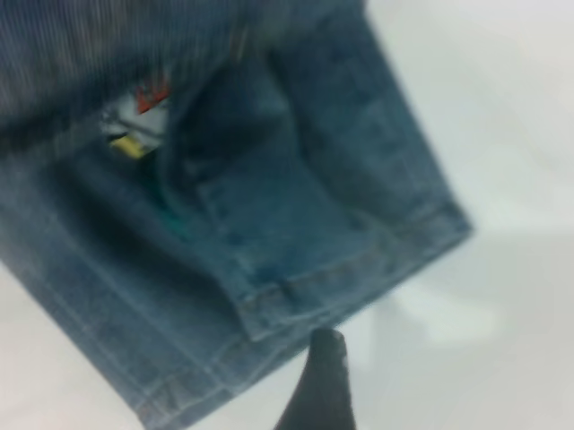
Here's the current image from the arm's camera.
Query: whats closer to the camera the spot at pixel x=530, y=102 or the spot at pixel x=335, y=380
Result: The spot at pixel x=335, y=380.
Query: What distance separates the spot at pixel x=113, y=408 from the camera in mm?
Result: Around 290 mm.
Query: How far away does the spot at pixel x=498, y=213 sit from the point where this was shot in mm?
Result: Around 271 mm.
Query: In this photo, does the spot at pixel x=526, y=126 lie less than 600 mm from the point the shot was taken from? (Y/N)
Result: Y.
